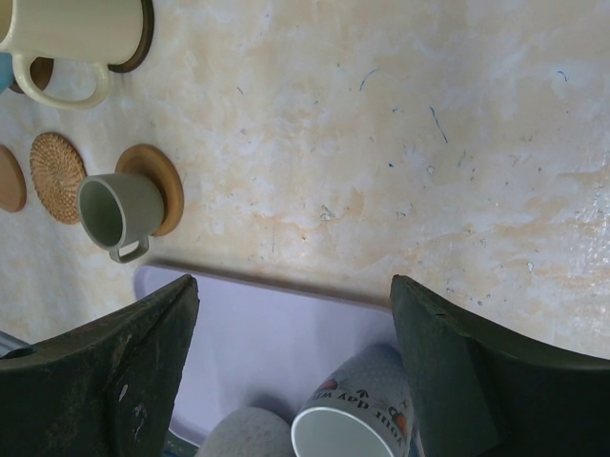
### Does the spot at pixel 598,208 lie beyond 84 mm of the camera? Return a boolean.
True

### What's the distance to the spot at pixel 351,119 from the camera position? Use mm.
Approximately 254 mm.

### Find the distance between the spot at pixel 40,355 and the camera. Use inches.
Approximately 2.8 in.

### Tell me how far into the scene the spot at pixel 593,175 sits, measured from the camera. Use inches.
Approximately 7.8 in.

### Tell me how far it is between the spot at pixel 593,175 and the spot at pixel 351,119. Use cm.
Approximately 14.3 cm.

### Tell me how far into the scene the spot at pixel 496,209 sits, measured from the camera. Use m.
Approximately 0.227 m.

